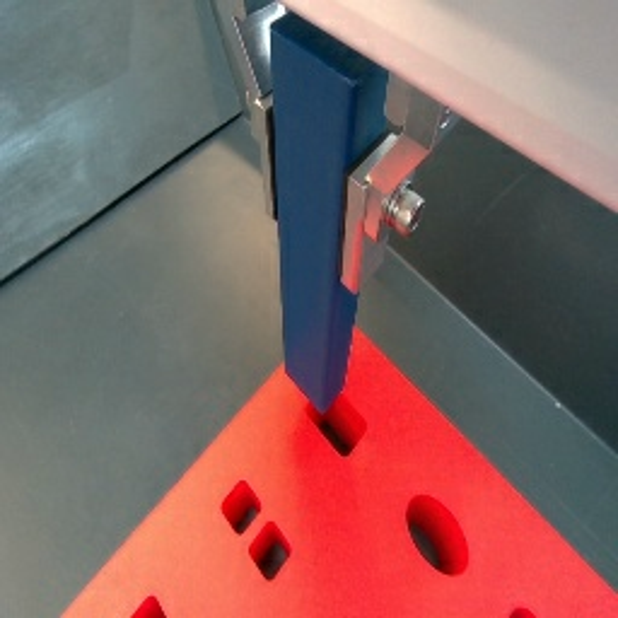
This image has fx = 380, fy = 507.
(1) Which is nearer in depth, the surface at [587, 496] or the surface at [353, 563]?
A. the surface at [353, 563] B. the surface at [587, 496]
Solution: A. the surface at [353, 563]
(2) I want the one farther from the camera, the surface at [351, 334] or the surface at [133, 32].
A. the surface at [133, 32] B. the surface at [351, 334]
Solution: A. the surface at [133, 32]
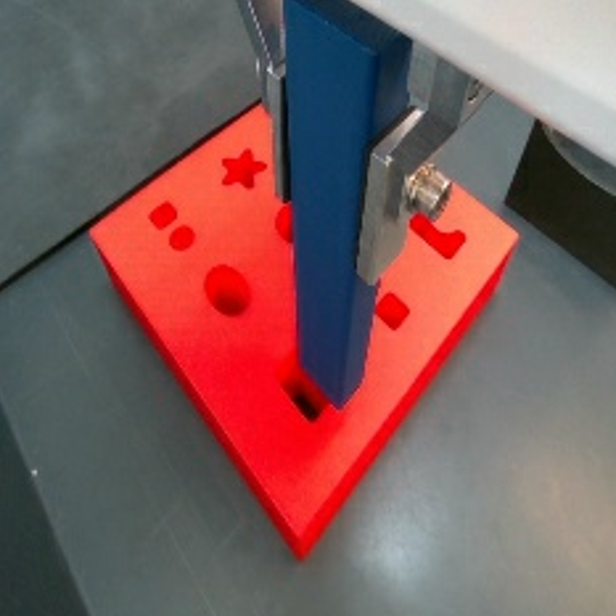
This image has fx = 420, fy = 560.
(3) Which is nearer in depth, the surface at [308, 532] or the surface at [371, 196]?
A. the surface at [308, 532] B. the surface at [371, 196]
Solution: B. the surface at [371, 196]
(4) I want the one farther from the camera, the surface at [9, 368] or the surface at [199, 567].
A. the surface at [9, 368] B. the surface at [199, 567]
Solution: A. the surface at [9, 368]
